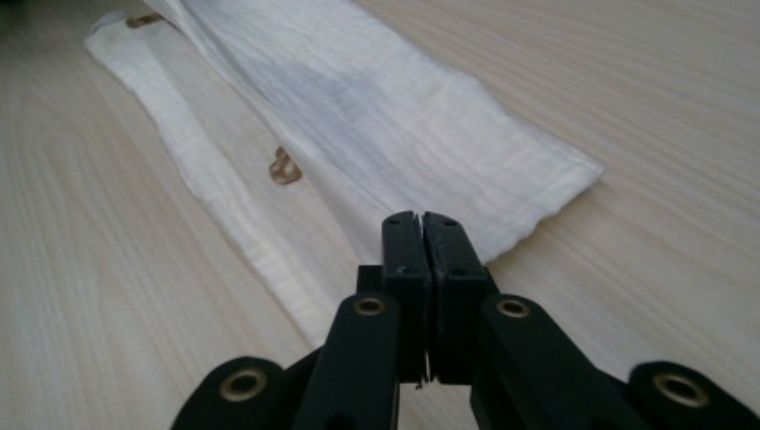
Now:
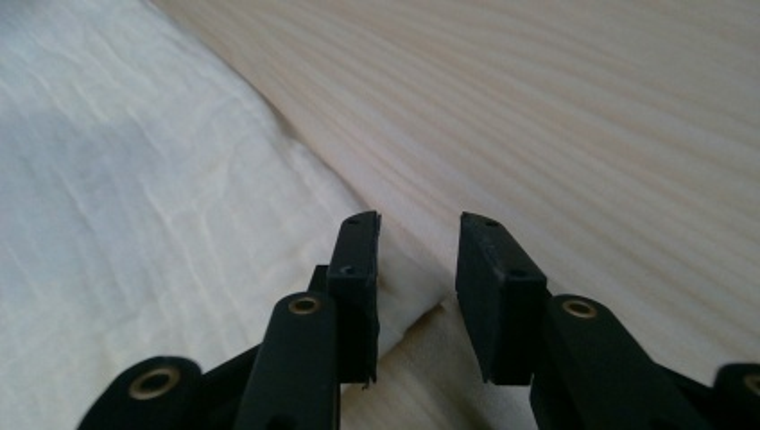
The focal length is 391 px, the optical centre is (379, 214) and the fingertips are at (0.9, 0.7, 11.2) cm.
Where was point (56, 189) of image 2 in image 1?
[321, 108]
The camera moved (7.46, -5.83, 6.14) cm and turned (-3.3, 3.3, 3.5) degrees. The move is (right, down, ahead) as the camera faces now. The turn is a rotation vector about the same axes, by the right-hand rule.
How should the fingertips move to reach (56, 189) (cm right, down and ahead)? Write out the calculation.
Match in image 1: (321, 108)
Lens distortion: small
Corrected for the turn = (321, 108) rotated by (3.3, -3.3, -3.5) degrees = (289, 87)
Disparity in x = 289 − 56 = 233 px
Pixels from centre = 289 − 379 = -90 px
Depth = (focal length × move right − pixels from centre × move ahead) / disparity = (391 × 7.46 − (-90) × 6.14) / 233 = (2916.86 − (-552.6)) / 233 = 3469.46 / 233 = 14.9 cm
Right of the camera ≈ -12.5 cm
Down from the camera ≈ -1.0 cm
From the fingertips = (right, down, depth) − fingertips = (-12.5, -1.0, 14.9) − (0.9, 0.7, 11.2) = (-13.4, -1.7, 3.7) cm
Is that point where the fingertips would close? no
